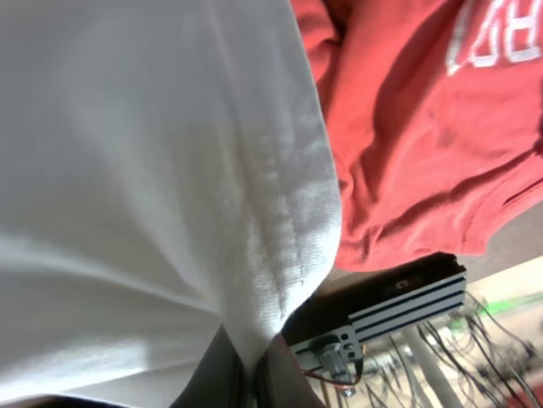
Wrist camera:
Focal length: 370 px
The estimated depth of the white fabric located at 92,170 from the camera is 17 cm.
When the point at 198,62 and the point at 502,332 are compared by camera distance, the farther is the point at 502,332.
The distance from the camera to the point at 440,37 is 17 cm.
